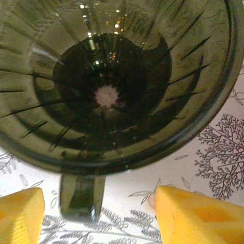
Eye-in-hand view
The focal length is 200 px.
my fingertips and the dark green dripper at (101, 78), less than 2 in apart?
no
